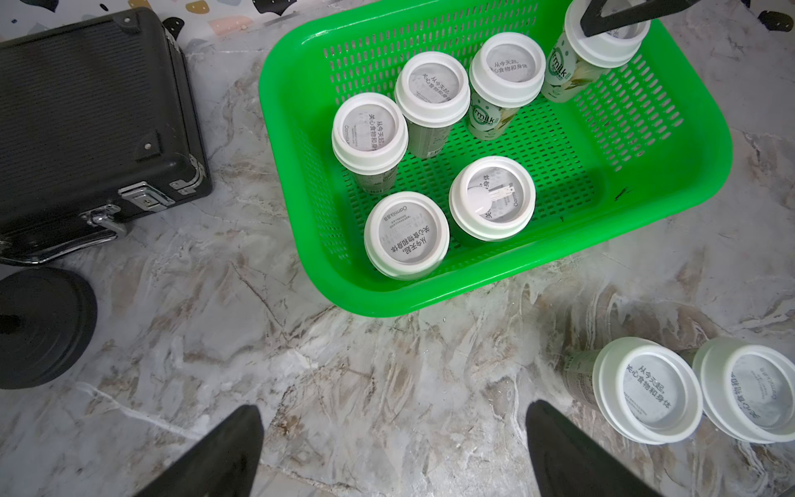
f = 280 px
Question: To slide the basket at (625, 154) toward the centre of the photo, which side of it should you push on, right or left?
Answer: Right.

Question: Gust hitting the black case at (103, 159) on its centre-facing side: would it move right or left in the photo?
Answer: Left.

Question: Which side of centre, right or left, is the only one the part of the basket at (625, 154) is absent from?
Answer: Left.

